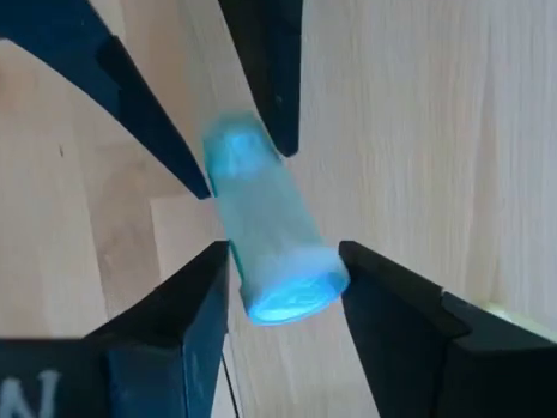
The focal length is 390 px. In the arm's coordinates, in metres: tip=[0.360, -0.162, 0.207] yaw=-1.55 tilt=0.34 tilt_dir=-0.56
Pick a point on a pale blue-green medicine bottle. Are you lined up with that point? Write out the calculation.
Pale blue-green medicine bottle: pixel (295, 278)
Spot straight below the gripper: (278, 268)
Gap right in the picture ~ -0.001 m
Gap up in the picture ~ 0.002 m
Picture right, in the arm's axes = (cos(yaw), sin(yaw)) = (cos(-1.55), sin(-1.55)) = (0.021, -1.000)
Picture up, in the arm's axes = (-sin(yaw), cos(yaw)) = (1.000, 0.021)
Move = gap right * picture right + gap up * picture up = -0.001 * (0.021, -1.000) + 0.002 * (1.000, 0.021) = (0.002, 0.001) m
Target = tip + move = (0.360, -0.162) + (0.002, 0.001) = (0.362, -0.161) m
Length of the move = sqrt(0.002**2 + 0.001**2) = 0.002 m
Lined up (within 0.02 m)? 0.002 < 0.02, so yes
